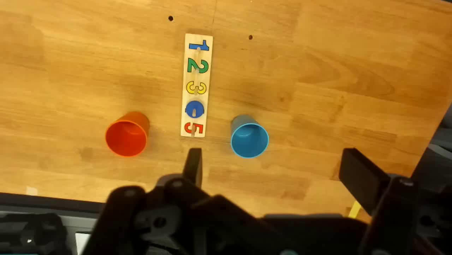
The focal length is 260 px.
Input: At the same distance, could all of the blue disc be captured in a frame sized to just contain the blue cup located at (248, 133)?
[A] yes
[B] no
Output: A
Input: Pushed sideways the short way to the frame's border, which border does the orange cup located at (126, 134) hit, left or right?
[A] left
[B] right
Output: A
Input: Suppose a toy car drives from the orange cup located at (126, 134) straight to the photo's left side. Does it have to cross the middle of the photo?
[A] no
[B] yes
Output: A
